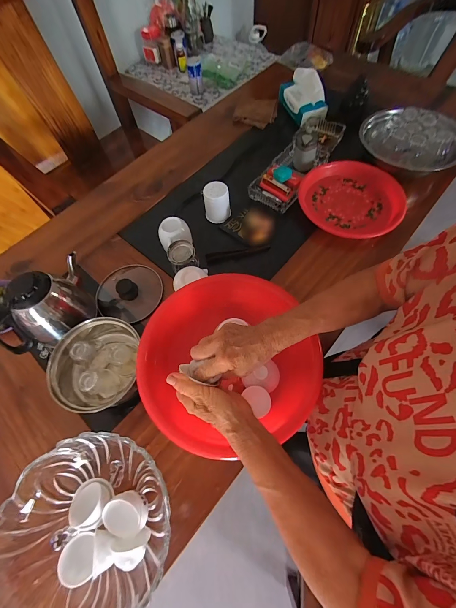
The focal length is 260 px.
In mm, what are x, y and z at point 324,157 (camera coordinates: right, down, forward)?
(271, -411, 739)

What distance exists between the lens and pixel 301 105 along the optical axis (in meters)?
0.793

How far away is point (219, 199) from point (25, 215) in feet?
4.319

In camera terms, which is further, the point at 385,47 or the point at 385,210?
the point at 385,47

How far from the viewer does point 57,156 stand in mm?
1311

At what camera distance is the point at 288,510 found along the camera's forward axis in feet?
0.887

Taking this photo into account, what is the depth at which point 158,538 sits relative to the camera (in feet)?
1.209

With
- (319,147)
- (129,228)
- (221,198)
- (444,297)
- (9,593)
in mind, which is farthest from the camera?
(319,147)

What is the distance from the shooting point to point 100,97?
4.292 ft

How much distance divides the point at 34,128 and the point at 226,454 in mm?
1538

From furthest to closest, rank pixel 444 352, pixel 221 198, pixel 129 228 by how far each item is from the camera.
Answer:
pixel 129 228, pixel 221 198, pixel 444 352

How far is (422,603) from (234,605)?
3.614ft

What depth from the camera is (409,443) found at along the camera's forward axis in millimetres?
241

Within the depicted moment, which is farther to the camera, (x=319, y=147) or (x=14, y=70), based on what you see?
(x=14, y=70)

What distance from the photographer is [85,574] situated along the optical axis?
1.174ft

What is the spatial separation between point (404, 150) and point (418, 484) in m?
0.805

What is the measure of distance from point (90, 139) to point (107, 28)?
0.465 metres

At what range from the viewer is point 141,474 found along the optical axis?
41.8cm

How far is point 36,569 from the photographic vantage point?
364 millimetres

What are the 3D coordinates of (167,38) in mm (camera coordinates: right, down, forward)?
(-277, -1225, 1212)

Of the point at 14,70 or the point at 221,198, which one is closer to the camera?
the point at 221,198

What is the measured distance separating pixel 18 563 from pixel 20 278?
41.7 centimetres

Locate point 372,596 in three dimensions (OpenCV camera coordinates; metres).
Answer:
(0.116, 0.236, 0.212)
